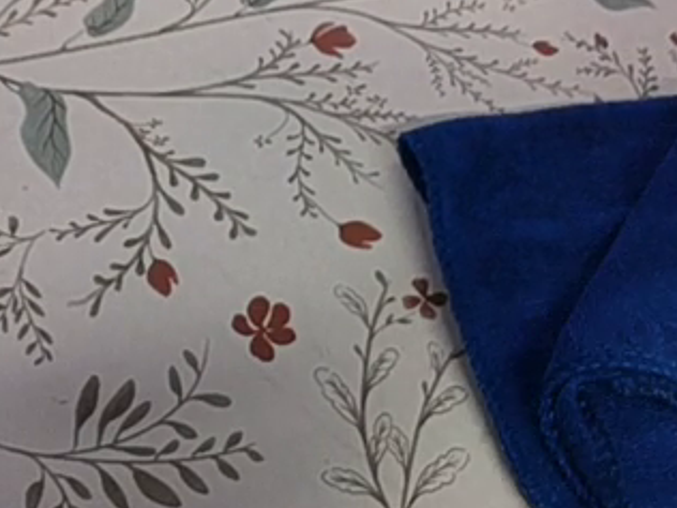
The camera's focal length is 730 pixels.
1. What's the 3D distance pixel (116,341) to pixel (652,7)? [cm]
25.1
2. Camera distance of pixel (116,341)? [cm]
18.4
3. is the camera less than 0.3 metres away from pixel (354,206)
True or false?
true
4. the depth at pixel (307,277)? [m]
0.201
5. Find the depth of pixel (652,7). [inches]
11.1
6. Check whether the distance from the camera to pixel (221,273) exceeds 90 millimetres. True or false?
true
